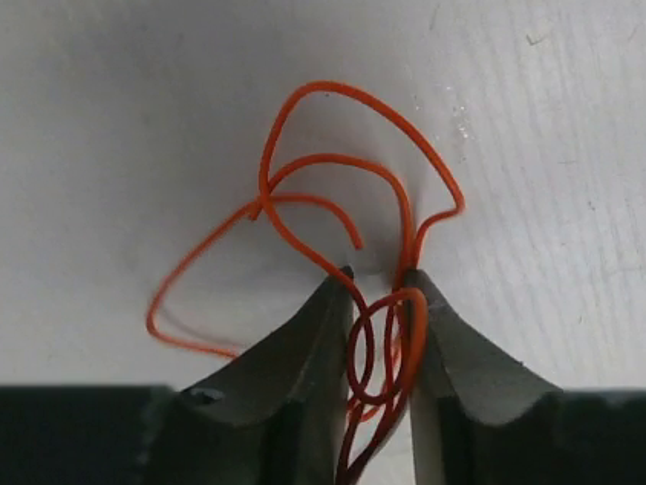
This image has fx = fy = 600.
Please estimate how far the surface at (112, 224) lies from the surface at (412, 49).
0.079 m
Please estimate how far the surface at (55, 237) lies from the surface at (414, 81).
0.091 m
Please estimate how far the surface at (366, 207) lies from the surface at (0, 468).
0.112 m
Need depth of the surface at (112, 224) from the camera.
0.145 m
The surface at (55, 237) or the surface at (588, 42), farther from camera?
The surface at (55, 237)
